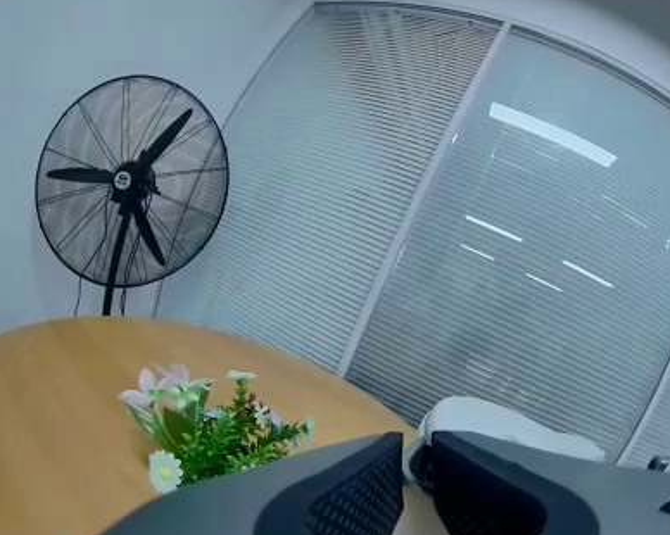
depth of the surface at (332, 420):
0.552 metres
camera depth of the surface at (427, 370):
0.756 metres
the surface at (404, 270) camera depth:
0.838 metres
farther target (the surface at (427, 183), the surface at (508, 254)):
the surface at (427, 183)
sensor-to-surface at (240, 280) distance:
1.099 metres
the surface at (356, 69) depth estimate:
1.070 metres
